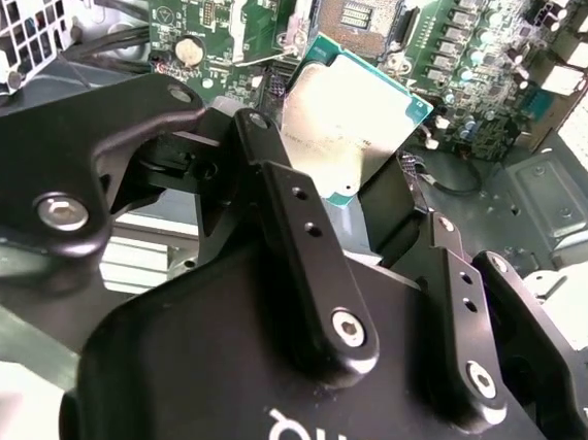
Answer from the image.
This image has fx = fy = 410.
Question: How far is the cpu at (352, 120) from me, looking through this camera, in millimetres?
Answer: The cpu at (352, 120) lies at roughly 142 mm from the camera.

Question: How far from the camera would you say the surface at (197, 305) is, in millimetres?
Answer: Along the camera's viewing axis, the surface at (197, 305) is 65 mm out.

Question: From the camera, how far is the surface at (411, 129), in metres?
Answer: The camera sees the surface at (411, 129) at a depth of 0.146 m.

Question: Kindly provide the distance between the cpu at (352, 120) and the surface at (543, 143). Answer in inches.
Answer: In the real scene, the cpu at (352, 120) and the surface at (543, 143) are separated by 9.6 in, point to point.

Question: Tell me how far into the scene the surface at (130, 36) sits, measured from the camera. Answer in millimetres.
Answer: The estimated depth of the surface at (130, 36) from the camera is 299 mm.

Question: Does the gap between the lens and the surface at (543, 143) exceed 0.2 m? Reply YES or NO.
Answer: YES

